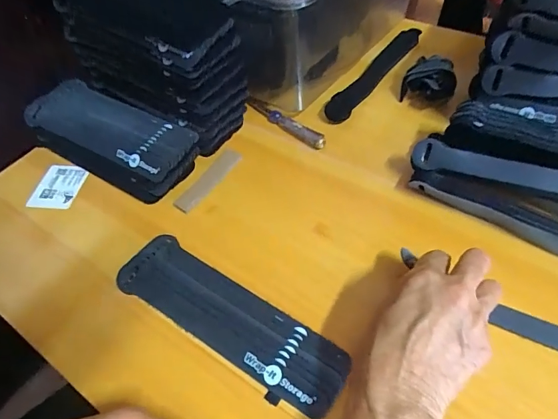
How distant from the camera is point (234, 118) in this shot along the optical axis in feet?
1.475

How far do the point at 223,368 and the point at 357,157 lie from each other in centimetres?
24.2

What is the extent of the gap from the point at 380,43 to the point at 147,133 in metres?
0.329

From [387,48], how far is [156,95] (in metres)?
0.309

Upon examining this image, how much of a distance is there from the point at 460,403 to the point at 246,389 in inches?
5.70

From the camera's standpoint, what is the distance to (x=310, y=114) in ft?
1.555

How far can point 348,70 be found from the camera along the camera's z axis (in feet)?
1.709

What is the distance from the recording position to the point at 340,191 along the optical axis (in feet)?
1.308

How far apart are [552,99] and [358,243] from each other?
22.2 centimetres

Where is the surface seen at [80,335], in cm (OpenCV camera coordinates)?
(-15.9, 10.1, 32.7)

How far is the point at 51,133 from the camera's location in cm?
45.4

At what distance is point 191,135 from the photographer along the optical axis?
42.0 cm

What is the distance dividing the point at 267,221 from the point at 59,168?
0.825ft

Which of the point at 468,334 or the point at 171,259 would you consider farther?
the point at 171,259

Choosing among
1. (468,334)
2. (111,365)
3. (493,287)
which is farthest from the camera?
(111,365)

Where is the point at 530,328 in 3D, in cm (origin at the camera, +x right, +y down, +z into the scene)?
(18.4, 8.7, 29.9)

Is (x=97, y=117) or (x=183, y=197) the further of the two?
(x=97, y=117)

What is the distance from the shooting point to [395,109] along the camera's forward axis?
1.550 feet

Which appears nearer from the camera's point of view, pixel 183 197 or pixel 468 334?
pixel 468 334

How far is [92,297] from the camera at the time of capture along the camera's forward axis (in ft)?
1.134

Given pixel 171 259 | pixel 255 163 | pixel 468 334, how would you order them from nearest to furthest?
pixel 468 334 < pixel 171 259 < pixel 255 163

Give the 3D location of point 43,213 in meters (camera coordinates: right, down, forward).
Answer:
(-0.241, 0.004, 0.418)

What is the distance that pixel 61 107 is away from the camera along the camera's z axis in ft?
1.516
